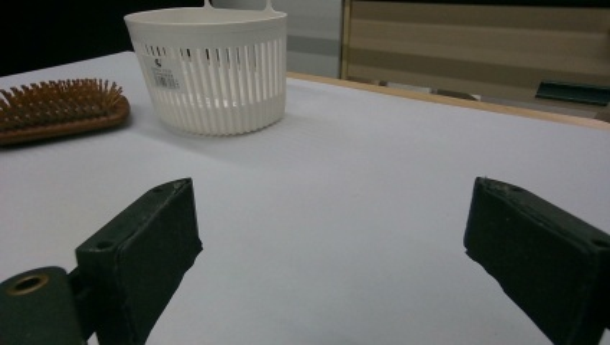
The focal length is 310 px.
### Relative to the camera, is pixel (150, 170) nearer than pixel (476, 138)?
Yes

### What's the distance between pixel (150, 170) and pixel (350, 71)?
About 138.1 centimeters.

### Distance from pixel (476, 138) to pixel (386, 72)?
approx 121.8 centimeters

